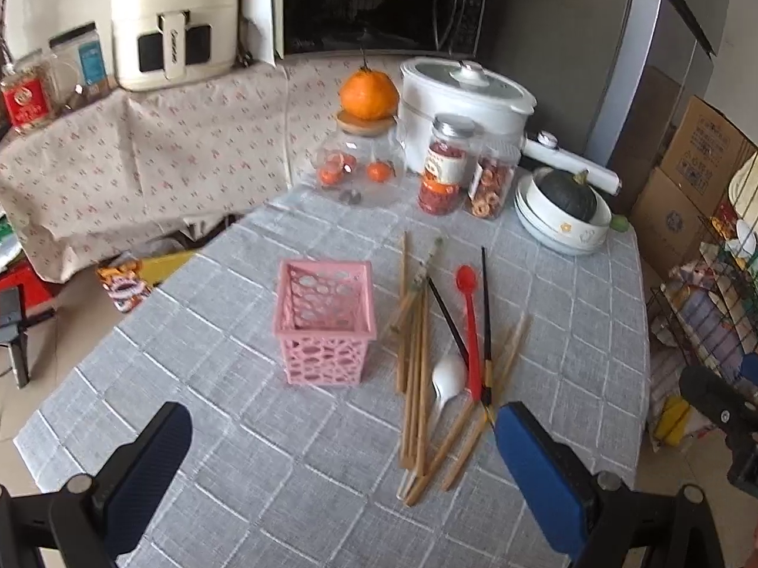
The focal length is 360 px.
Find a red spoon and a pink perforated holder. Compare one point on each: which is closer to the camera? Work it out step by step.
Red spoon: at (467, 279), depth ≈ 43.1 cm
Pink perforated holder: at (329, 340), depth ≈ 27.5 cm
Depths: 27.5 < 43.1
Answer: pink perforated holder
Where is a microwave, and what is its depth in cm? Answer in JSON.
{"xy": [365, 9], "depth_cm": 47.9}
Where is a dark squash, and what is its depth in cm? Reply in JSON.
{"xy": [564, 189], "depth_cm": 43.1}
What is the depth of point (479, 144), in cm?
45.4
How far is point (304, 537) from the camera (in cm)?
25.1
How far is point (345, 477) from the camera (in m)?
0.29
